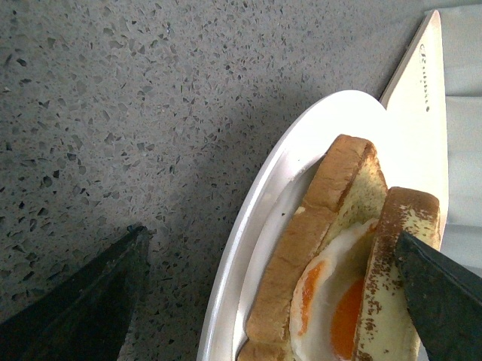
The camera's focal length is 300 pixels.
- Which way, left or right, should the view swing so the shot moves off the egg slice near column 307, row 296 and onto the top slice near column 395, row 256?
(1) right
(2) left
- 1
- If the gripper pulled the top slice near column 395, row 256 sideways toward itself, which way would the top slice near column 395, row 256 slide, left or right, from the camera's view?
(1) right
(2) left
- 2
